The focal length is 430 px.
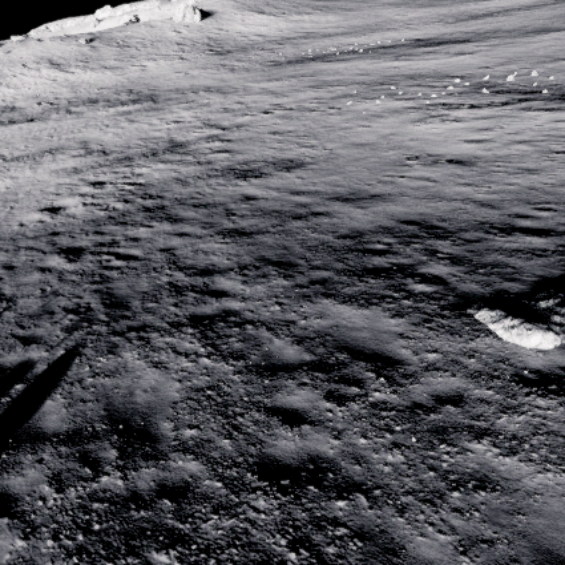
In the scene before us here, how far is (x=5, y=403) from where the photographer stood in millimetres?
6546

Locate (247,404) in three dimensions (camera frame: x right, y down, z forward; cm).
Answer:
(-56, 192, 647)

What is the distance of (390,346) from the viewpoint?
759 cm

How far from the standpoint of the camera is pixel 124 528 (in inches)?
181

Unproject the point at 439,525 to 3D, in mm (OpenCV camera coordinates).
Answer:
(1697, 2681, 4688)

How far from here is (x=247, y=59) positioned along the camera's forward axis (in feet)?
159

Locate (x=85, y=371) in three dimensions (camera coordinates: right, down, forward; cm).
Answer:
(-361, 163, 727)

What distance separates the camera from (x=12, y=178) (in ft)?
71.8

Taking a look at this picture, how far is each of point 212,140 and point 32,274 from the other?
14.3 m

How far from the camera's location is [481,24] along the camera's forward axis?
48855 millimetres

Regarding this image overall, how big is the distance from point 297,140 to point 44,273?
1396cm

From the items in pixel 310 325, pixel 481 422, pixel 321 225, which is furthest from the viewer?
pixel 321 225

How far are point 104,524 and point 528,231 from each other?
11193 millimetres

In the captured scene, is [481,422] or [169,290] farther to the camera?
[169,290]

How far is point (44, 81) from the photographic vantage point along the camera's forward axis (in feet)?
151

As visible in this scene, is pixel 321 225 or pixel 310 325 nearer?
pixel 310 325

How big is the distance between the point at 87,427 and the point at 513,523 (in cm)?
565

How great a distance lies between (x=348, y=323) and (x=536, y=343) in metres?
2.94

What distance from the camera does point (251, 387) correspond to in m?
6.82

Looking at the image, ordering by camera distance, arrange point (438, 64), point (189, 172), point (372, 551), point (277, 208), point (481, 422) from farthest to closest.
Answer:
1. point (438, 64)
2. point (189, 172)
3. point (277, 208)
4. point (481, 422)
5. point (372, 551)

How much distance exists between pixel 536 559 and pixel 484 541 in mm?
448

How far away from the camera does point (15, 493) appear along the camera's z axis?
500 cm

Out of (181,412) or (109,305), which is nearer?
(181,412)
